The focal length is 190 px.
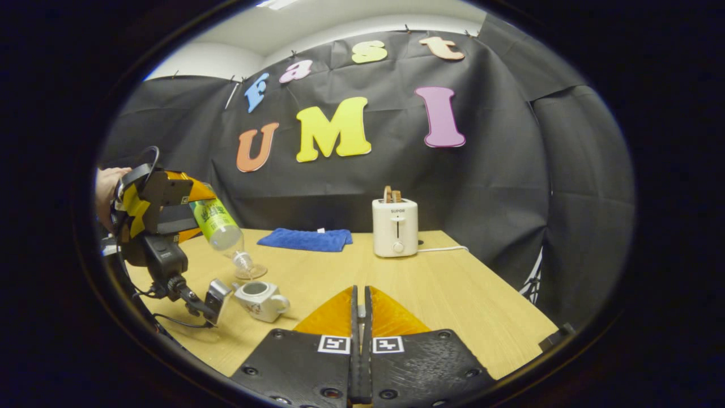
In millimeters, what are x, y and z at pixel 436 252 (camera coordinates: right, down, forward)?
(228, 102, 513)

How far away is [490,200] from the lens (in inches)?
22.74

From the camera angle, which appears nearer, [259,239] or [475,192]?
[475,192]

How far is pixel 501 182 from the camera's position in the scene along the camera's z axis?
1.775 ft

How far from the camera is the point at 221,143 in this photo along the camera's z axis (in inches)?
37.92

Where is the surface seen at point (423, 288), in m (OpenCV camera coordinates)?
(0.123, 0.145, 0.325)

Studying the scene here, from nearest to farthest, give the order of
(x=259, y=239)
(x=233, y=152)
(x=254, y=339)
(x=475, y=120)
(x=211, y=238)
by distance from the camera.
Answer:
(x=254, y=339) → (x=211, y=238) → (x=475, y=120) → (x=259, y=239) → (x=233, y=152)

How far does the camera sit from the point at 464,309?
23.2 cm

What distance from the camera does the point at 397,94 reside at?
59.7 centimetres

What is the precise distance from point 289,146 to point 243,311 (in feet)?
2.755

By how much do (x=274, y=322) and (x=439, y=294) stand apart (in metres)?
0.283

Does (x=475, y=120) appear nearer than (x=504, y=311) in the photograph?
No

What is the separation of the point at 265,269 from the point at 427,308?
1.276 ft

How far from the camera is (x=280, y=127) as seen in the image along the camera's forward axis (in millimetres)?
811

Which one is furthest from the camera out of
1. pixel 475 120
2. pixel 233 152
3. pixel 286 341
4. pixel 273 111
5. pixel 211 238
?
pixel 233 152

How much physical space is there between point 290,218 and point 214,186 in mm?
778

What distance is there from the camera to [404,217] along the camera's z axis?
18.61 inches

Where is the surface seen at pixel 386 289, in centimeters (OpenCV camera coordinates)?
(5.1, 14.8, 33.6)

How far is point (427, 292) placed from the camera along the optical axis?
30.8cm

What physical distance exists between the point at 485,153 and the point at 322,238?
71.9 cm

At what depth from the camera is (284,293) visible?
0.319 meters

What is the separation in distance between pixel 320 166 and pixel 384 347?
804 mm

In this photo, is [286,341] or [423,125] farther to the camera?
[423,125]
